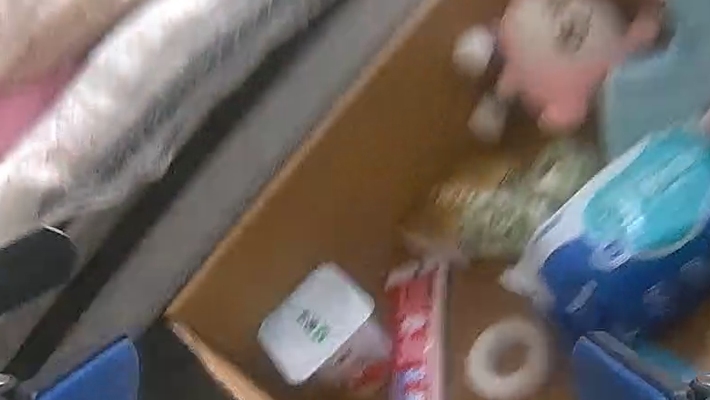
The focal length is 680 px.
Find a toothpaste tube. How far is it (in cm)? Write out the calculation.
Pixel: (415, 358)
Edge pixels: (390, 366), (445, 367)
Size in the image = √((445 - 390)² + (367 - 366)²) = 55 px
Real size ≈ 3.2 cm
Depth = focal length · real size / size in the image = 680 · 3.2 / 55 = 39.6 cm
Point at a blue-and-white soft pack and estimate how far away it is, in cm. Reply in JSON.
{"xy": [644, 230], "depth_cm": 30.0}
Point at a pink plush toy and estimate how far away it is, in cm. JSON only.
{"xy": [553, 37], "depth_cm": 41.4}
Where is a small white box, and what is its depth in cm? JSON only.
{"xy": [321, 331], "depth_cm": 37.8}
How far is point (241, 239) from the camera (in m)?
0.39
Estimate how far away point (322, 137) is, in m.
0.41
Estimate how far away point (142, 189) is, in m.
0.69
